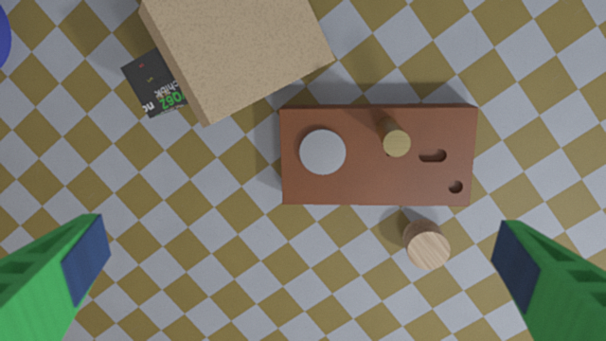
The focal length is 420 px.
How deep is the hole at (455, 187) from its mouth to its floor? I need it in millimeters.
7
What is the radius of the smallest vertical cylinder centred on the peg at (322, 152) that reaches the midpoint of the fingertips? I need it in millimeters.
42
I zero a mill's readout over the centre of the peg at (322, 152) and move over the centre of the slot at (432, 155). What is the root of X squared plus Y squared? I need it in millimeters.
95
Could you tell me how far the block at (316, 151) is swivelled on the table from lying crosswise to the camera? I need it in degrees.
1
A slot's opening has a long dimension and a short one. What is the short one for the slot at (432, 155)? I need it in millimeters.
12
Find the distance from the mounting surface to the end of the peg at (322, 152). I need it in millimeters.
6
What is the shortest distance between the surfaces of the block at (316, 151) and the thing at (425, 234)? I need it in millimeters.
25
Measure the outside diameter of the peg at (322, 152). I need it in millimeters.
40
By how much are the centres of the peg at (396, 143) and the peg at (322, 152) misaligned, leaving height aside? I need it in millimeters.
59
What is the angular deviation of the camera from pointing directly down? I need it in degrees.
17
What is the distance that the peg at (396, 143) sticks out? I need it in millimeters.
65
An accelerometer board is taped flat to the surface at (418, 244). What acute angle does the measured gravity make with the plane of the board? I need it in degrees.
90
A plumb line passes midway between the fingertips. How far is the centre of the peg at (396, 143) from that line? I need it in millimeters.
54
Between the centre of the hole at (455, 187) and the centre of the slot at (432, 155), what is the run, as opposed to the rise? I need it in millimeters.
36
